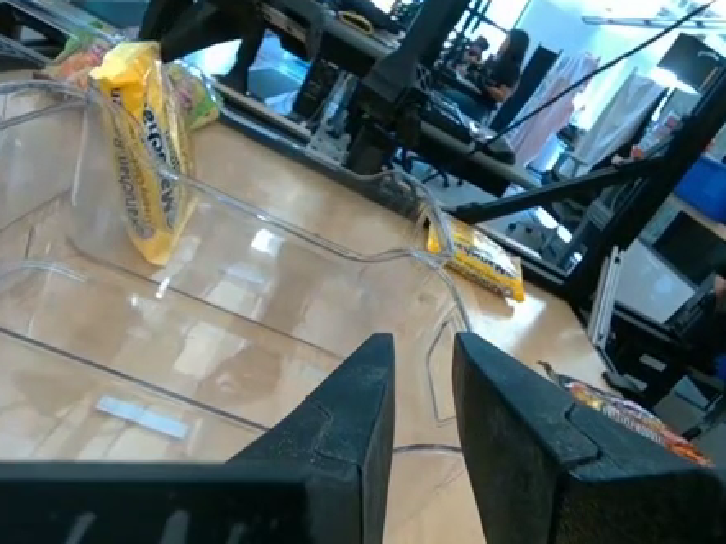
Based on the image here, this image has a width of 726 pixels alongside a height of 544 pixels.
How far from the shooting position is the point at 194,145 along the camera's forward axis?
596mm

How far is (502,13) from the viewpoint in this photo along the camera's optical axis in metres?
4.530

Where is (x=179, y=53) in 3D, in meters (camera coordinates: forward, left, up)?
(0.399, 0.137, 0.163)

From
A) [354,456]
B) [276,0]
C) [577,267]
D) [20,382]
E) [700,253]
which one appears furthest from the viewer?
[700,253]

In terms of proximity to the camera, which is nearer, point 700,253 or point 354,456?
point 354,456

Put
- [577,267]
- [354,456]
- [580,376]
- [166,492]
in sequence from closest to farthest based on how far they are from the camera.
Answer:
[166,492] → [354,456] → [580,376] → [577,267]

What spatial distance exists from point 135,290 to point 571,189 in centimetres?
57.8

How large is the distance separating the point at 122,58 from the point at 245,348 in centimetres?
19.4

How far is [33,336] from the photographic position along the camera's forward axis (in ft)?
0.906

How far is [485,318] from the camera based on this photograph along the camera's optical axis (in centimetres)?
57.9

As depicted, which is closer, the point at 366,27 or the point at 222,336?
the point at 222,336

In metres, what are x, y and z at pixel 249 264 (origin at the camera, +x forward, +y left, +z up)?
(0.437, 0.092, 0.006)

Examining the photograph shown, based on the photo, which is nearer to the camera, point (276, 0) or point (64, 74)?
point (276, 0)

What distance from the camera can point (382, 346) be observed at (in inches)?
3.85

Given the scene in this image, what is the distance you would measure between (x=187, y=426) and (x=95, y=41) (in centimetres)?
45.8

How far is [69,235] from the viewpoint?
357 mm

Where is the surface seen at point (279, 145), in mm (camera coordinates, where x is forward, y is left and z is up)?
(715, 111, 170)

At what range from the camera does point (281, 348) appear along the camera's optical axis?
366 mm

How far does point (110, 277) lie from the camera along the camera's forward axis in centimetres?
34.2

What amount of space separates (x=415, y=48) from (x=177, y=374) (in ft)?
1.730

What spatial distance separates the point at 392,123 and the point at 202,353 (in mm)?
473

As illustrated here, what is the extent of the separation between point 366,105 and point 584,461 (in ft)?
2.253

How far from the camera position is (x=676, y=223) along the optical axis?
2.772 m
